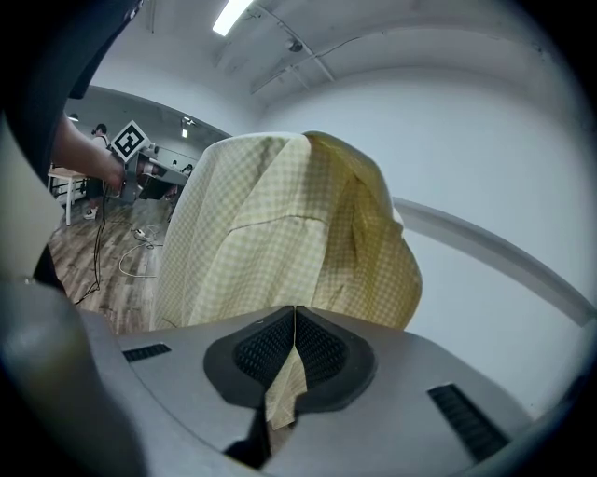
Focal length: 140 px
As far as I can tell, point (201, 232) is twelve centimetres from the camera.
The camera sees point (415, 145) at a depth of seventy-eight centimetres.
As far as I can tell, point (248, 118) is two hundred thirty-nine centimetres from the camera.
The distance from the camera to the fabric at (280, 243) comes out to ten centimetres.
